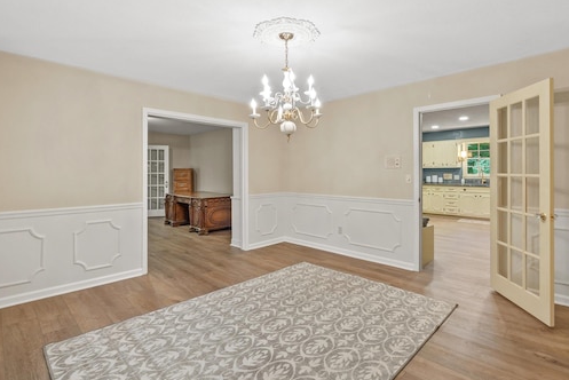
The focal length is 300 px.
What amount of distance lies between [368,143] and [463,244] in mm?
2667

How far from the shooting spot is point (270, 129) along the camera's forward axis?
5277 millimetres

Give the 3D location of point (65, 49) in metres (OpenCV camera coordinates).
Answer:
(-2.08, -1.35, 2.88)

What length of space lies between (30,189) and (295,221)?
3652 mm

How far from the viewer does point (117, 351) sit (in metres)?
2.24

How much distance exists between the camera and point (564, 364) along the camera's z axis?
6.44 ft

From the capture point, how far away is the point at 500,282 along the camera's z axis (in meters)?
3.02

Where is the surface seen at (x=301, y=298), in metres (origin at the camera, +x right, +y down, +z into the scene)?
(0.18, 1.08, 3.07)

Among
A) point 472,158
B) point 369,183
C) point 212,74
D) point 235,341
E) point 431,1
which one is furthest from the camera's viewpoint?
point 472,158

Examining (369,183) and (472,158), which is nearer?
(369,183)

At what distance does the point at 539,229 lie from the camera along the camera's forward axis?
2.55m

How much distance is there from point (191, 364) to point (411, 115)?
3.61 metres

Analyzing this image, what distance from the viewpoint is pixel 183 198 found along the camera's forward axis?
23.3ft

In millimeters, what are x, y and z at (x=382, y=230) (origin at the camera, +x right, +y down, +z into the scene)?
(1411, 569, 4218)

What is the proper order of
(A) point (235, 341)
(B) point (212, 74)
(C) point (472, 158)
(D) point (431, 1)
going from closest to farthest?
1. (D) point (431, 1)
2. (A) point (235, 341)
3. (B) point (212, 74)
4. (C) point (472, 158)

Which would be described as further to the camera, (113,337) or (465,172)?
(465,172)

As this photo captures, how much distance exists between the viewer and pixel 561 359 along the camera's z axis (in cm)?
201

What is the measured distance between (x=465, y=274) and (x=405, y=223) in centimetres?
91

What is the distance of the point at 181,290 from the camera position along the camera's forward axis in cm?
340

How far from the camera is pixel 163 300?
3.14 metres

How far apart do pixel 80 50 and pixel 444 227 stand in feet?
23.9

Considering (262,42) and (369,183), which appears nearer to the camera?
(262,42)

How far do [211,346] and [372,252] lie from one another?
9.10ft
